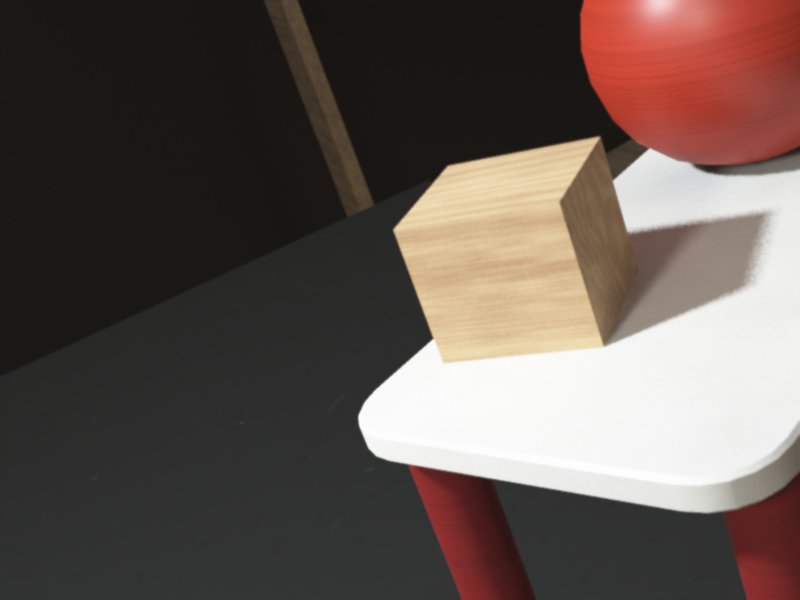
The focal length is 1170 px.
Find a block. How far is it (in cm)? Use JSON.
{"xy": [520, 253], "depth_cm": 25.5}
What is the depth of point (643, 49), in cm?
29.5
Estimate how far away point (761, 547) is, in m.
0.219
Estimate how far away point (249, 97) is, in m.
3.040
